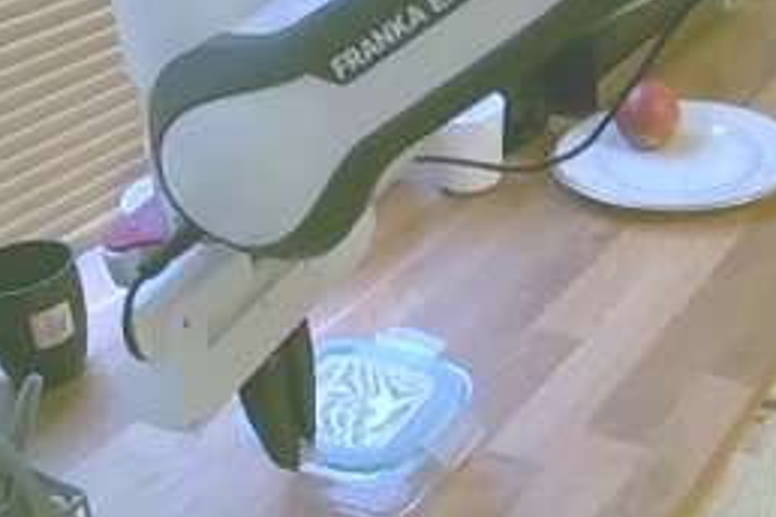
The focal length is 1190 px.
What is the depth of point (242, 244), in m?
0.49
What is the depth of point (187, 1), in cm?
54.7
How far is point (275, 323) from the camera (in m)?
0.66
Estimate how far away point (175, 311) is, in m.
0.58
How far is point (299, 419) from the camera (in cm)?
71.8
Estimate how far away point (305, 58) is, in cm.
44.7
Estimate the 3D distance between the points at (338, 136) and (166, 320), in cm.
18.2
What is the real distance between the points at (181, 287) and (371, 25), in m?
0.22
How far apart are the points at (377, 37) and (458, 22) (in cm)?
3.2
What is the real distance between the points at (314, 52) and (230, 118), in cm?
4.5
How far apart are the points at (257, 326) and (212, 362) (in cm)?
4.0
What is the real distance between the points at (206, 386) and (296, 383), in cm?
10.4
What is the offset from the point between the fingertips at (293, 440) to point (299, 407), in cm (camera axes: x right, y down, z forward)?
0.7, -2.4, -1.7
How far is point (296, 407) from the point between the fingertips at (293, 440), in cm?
3.5
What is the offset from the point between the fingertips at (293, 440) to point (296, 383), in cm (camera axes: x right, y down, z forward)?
0.7, -4.0, -2.7
